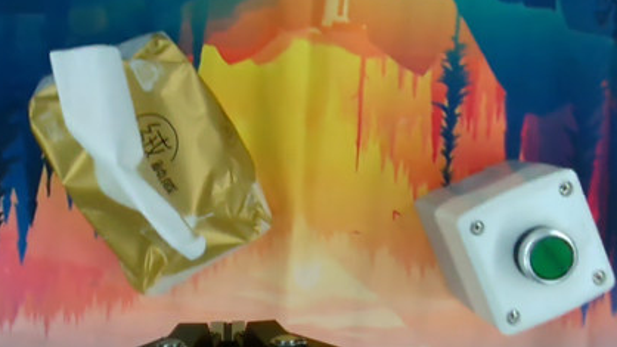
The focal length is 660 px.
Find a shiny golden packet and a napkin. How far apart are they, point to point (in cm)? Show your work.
Shiny golden packet: pixel (185, 189), depth ≈ 35.6 cm
Napkin: pixel (107, 121), depth ≈ 32.6 cm
Gap across the image ≈ 5.0 cm
Depth gap = 35.6 - 32.6 = 3.0 cm
Total distance = sqrt(gap across the image^2 + depth gap^2) = sqrt(5.0^2 + 3.0^2) = 5.8 cm
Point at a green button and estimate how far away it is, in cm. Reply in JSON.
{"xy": [552, 257], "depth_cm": 34.7}
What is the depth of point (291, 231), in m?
0.42
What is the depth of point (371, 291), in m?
0.43
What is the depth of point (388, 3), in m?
0.41
